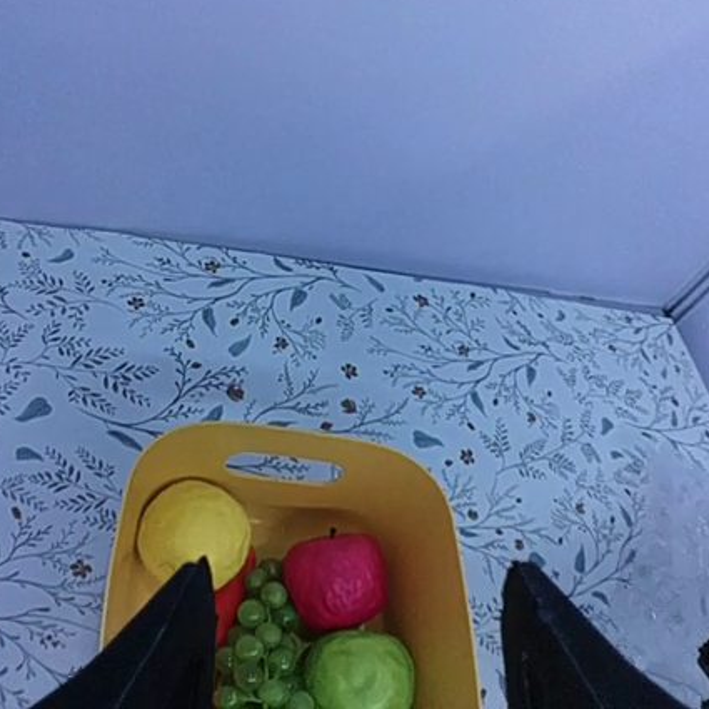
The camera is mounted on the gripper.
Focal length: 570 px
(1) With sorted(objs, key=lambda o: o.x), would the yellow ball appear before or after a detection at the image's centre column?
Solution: before
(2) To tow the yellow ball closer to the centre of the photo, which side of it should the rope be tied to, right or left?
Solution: right
